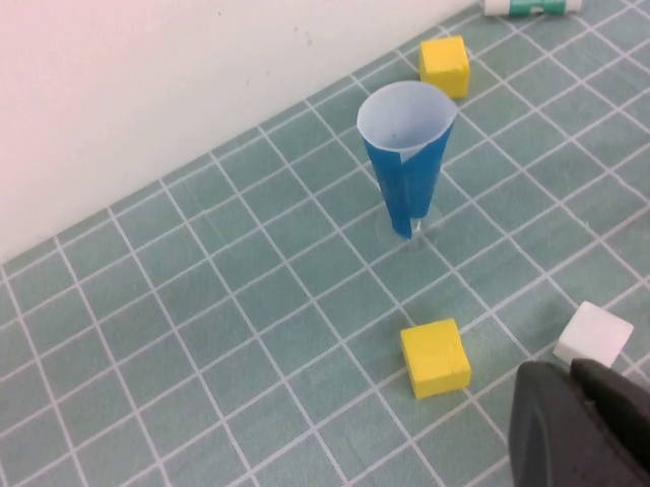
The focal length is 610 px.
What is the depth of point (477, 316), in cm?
44.7
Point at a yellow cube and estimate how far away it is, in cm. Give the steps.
Location: (434, 358)
Endpoints: (427, 324), (445, 392)
Size in pixels = sqrt((445 - 427)^2 + (392 - 324)^2) = 70 px
Real size: about 4.7 cm
Distance = focal length * real size / size in pixels = 610 * 4.7 / 70 = 41.0 cm
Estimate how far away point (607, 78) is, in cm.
54.6
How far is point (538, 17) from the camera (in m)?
0.599
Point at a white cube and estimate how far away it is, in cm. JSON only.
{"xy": [594, 336], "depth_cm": 39.6}
